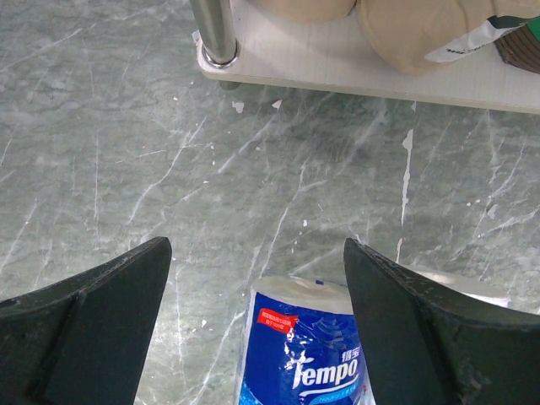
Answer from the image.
How far back from the lens is point <204, 229>? No need to be exact. Tell me briefly.
Point <204, 229> appears at a camera distance of 33 cm.
How far does point <78, 153> lie from the point of view of this shot? No need to be exact. Tell me briefly.
Point <78, 153> has a depth from the camera of 33 cm.
What is the direct line distance between point <247, 171> and point <396, 16>? No need to be exact. Tell me briefly.
The estimated distance from point <396, 16> to point <247, 171> is 18 cm.
How far is point <396, 16> from where the picture was taken? No need to be exact. Tell me briefly.
Point <396, 16> has a depth from the camera of 22 cm.
